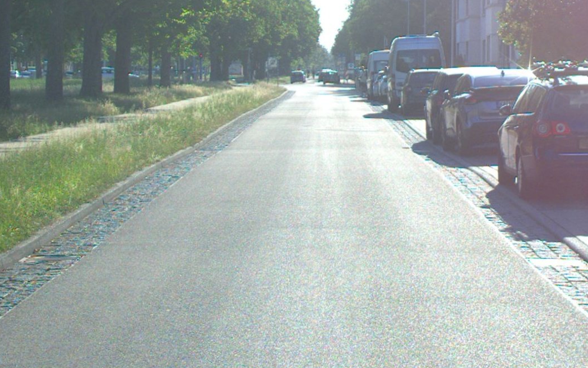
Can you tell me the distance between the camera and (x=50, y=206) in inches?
786

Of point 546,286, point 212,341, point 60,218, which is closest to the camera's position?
point 212,341

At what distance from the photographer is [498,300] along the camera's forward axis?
13505 mm

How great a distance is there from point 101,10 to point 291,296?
189 ft

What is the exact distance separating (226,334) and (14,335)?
4.33ft

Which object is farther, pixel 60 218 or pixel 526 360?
pixel 60 218

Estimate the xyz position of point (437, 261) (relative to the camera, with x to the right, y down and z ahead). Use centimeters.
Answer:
(122, 66, 1632)

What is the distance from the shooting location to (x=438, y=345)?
11117 millimetres

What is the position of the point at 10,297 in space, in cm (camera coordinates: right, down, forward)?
(-205, 81, 1400)

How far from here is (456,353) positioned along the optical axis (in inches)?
424

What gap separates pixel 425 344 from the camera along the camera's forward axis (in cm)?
1119

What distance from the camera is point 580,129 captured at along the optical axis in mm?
22043

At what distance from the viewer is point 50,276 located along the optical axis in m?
15.5

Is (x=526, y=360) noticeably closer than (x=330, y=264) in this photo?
Yes

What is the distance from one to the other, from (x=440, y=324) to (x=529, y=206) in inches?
426

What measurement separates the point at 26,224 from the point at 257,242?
2113mm

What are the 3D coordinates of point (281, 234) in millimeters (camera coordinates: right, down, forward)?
(-123, 484, 18414)

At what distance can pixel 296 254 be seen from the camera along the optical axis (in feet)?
54.7

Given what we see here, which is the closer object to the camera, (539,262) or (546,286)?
(546,286)

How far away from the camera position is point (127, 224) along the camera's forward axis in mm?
20250

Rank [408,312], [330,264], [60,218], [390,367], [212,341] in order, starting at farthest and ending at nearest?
[60,218] → [330,264] → [408,312] → [212,341] → [390,367]

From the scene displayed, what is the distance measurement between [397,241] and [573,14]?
37.8 m

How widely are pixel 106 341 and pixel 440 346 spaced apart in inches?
78.4
